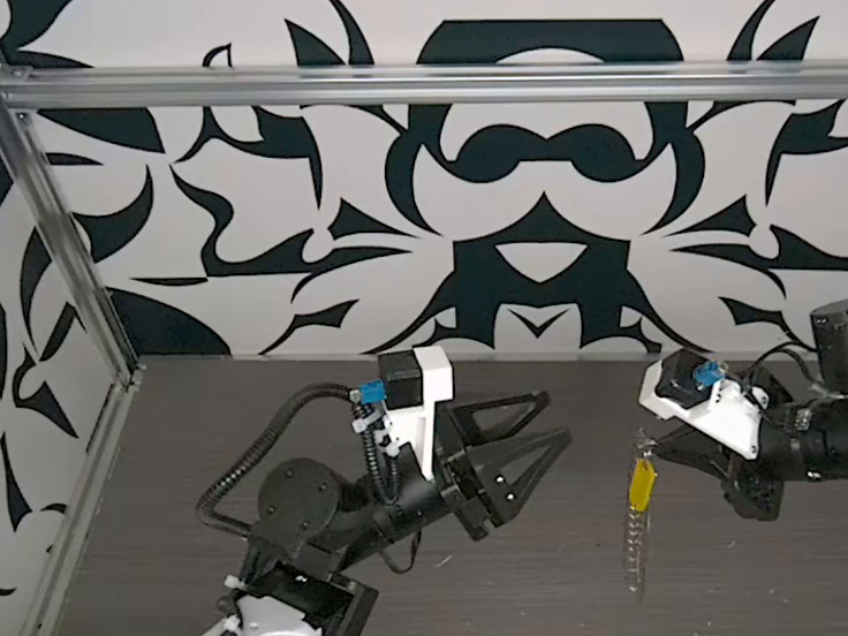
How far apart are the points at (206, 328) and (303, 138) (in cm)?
34.6
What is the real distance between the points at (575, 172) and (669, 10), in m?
0.215
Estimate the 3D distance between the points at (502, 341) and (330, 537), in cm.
70.8
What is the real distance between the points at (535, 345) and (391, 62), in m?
0.443
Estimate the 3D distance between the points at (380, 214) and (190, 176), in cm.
23.0
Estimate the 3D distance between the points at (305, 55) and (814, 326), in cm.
64.7
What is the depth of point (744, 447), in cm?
61.9
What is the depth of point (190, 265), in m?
1.150
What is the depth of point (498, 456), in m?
0.616
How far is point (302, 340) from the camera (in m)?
1.245
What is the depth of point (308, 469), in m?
0.580
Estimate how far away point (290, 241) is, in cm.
112.2
